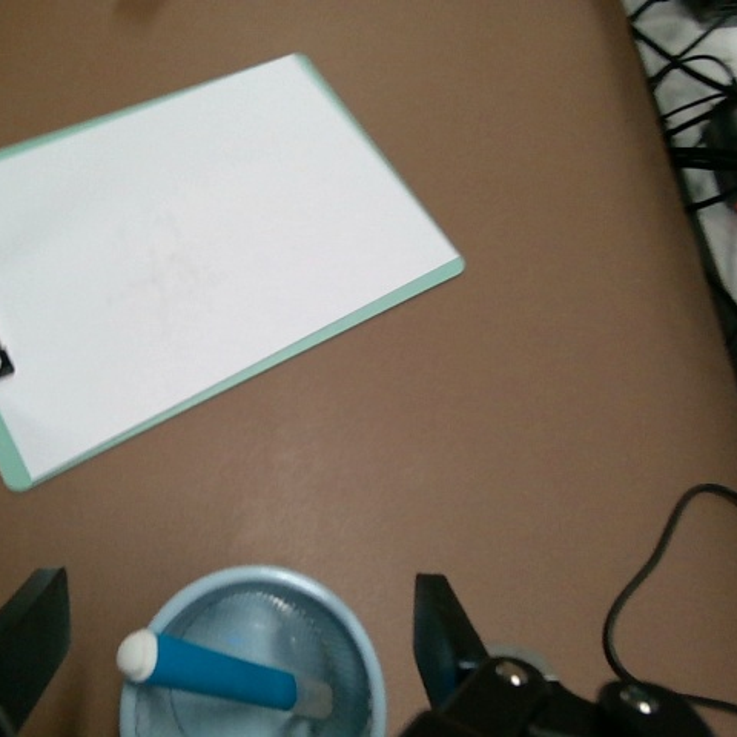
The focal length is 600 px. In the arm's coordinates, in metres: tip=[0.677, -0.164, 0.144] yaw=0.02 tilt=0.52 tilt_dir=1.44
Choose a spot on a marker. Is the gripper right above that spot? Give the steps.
Marker: at (224, 671)
Spot straight below the gripper: (242, 597)
Offset right in the image ≈ -0.005 m
Offset up in the image ≈ -0.025 m
Image right, in the arm's axes = (cos(yaw), sin(yaw)) = (cos(0.02), sin(0.02)) = (1.000, 0.020)
Image up, in the arm's axes = (-sin(yaw), cos(yaw)) = (-0.020, 1.000)
Move = offset right · image right + offset up · image up = -0.005 · (1.000, 0.020) + (-0.025) · (-0.020, 1.000) = (-0.005, -0.025) m
New position = tip + move = (0.677, -0.164) + (-0.005, -0.025) = (0.672, -0.189) m
Length of the move = √((-0.005)² + (-0.025)²) = 0.025 m
Lined up (within 0.02 m)? 0.025 ≥ 0.02, so no
